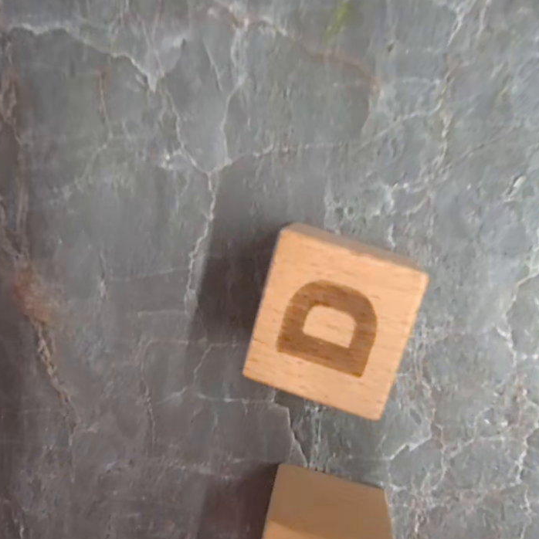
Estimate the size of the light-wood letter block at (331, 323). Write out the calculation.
True span ~ 3.1 cm
Opposite edges: (307, 398), (359, 243)
Span in the image = sqrt((359 - 307)**2 + (398 - 243)**2) = 163 px
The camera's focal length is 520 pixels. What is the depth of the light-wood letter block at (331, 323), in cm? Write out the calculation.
Distance from the camera = focal length * true span / span in the image = 520 * 3.1 / 163 = 9.9 cm
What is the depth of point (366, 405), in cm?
10.7
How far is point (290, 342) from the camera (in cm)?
10.6
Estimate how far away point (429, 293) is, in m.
0.127
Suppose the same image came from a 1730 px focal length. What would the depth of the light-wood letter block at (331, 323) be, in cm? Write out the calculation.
Distance from the camera = focal length * true span / span in the image = 1730 * 3.1 / 163 = 32.9 cm
